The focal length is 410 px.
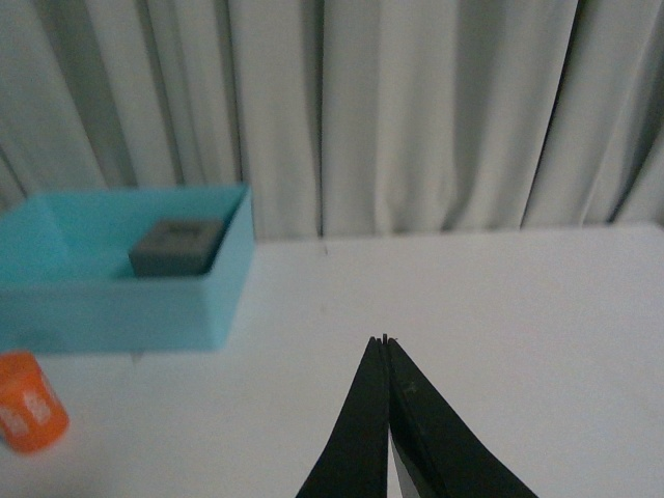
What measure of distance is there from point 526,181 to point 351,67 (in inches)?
12.26

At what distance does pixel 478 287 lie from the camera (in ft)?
1.796

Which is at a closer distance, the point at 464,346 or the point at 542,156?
the point at 464,346

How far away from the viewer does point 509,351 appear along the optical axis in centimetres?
45.3

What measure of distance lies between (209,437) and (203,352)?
110 mm

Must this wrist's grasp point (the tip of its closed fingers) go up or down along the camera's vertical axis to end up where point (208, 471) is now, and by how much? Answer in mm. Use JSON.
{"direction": "down", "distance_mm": 162}

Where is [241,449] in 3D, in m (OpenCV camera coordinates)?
(-0.081, 0.173, 0.363)

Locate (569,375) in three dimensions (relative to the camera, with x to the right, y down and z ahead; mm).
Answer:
(244, 125, 423)

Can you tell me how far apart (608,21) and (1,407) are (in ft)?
2.396

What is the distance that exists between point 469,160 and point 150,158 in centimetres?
45.7

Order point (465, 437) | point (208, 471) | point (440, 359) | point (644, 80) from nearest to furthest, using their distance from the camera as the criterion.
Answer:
1. point (465, 437)
2. point (208, 471)
3. point (440, 359)
4. point (644, 80)

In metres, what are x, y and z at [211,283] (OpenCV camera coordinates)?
(-0.120, 0.029, 0.409)

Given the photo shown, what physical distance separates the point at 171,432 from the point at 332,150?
392 millimetres

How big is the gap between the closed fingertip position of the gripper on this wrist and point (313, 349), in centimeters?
37.3

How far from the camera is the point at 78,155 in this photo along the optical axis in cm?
57.7

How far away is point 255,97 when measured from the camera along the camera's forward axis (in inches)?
20.70

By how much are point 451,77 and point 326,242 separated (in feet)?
0.965

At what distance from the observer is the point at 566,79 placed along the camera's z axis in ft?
1.746

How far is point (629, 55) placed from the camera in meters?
0.508

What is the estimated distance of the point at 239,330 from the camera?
492mm

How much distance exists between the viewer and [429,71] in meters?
0.528

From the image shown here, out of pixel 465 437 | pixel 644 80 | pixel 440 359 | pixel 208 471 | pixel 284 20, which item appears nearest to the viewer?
pixel 465 437

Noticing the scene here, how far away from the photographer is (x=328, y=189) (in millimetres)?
615

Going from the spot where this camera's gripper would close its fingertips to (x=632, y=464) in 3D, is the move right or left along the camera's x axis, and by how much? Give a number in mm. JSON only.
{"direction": "right", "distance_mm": 243}

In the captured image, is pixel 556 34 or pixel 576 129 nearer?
pixel 556 34

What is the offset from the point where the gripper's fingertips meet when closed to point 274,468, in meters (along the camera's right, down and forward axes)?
(-0.057, 0.159, 0.247)

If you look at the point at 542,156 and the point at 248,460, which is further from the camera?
the point at 542,156
